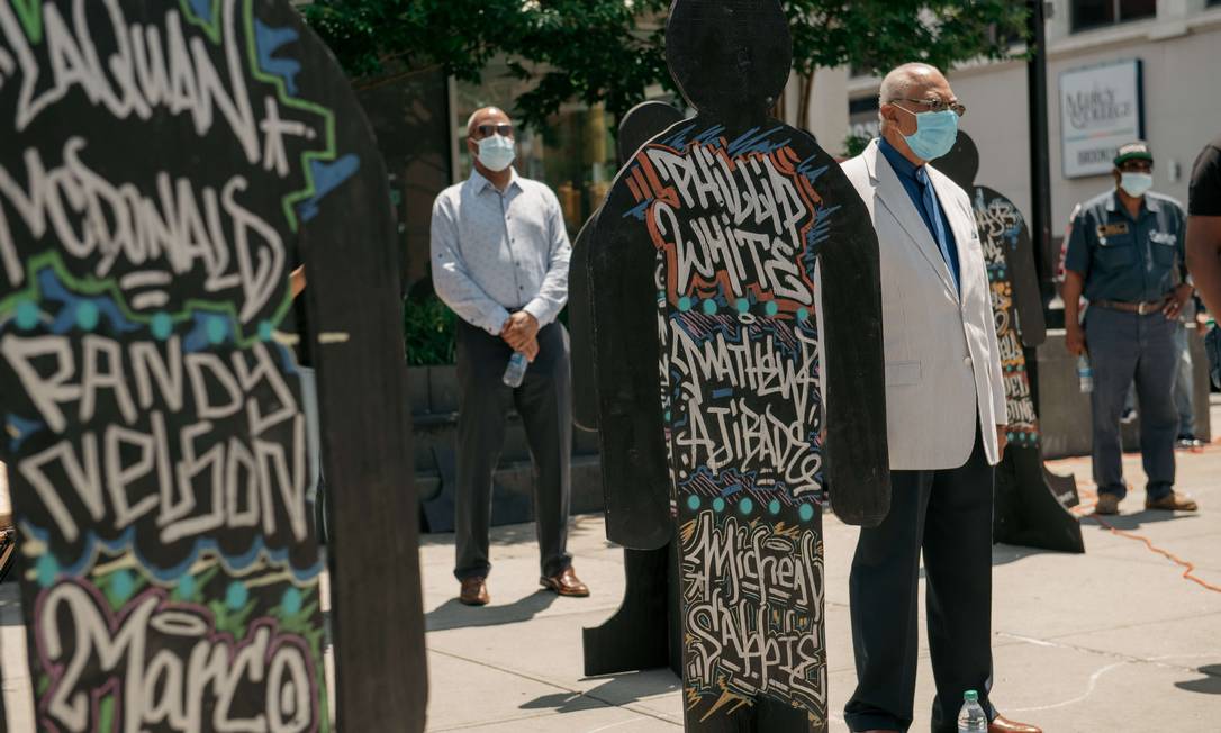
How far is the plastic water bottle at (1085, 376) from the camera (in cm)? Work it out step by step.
Edges: (1082, 355), (1087, 393)
Real size ≈ 23.3 cm
Size in pixels = √((1087 − 1082)² + (393 − 355)²) = 38 px
Focal length ≈ 1610 px
Depth = focal length × real size / size in pixels = 1610 × 23.3 / 38 = 987.2 cm
